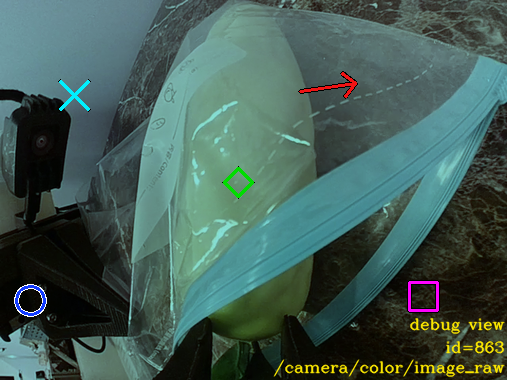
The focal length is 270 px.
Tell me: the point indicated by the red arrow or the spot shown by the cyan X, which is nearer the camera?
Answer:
The point indicated by the red arrow
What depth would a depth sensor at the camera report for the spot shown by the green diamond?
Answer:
0.101m
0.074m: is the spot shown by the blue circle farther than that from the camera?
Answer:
Yes
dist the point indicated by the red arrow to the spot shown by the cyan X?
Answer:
0.565m
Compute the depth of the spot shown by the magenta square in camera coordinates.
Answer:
0.089m
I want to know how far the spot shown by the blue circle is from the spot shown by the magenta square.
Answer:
0.206m
